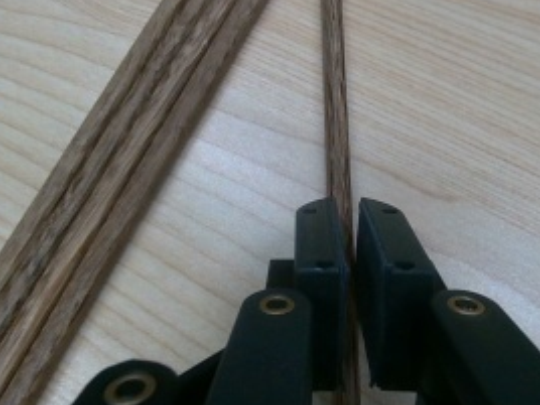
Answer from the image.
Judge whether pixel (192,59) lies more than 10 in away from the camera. No.
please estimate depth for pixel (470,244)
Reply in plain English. Its depth is about 4.5 in.
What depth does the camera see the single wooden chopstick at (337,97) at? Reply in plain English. The depth is 5.2 in.
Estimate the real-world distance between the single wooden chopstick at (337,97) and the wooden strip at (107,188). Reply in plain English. 2.8 in
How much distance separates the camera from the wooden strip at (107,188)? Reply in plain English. Maybe 4.6 in.
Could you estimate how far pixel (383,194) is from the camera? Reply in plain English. Roughly 4.6 in from the viewpoint.
